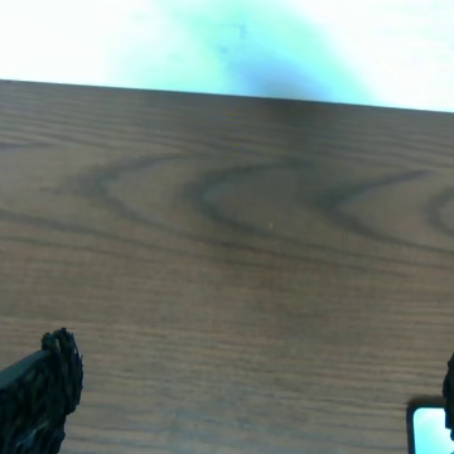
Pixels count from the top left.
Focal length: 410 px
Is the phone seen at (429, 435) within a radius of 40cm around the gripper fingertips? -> yes
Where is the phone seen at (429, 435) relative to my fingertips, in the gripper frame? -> 11.6cm to the right, 18.1cm down, 11.8cm forward
